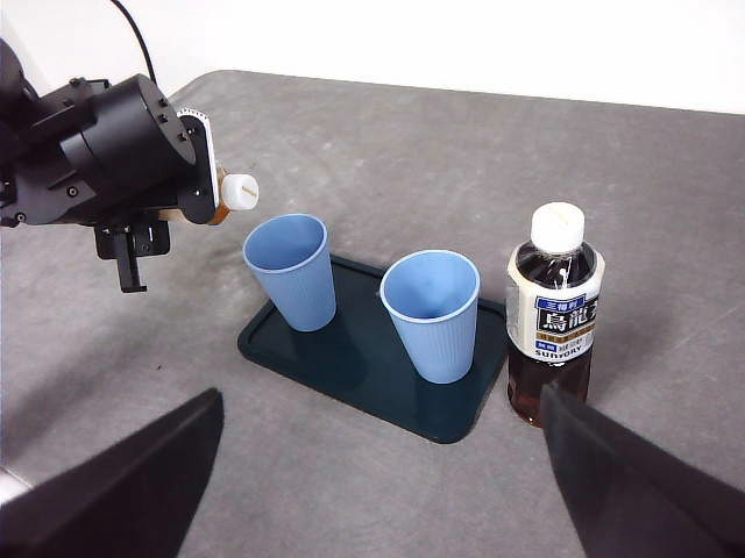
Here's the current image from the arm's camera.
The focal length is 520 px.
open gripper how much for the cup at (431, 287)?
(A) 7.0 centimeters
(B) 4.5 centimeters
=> (A)
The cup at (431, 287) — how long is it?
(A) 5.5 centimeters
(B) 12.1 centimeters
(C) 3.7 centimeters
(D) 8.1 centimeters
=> (B)
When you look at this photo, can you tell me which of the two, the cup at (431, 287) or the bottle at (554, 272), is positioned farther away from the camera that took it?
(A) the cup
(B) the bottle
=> (A)
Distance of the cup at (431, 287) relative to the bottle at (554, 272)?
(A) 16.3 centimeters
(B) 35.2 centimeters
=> (A)
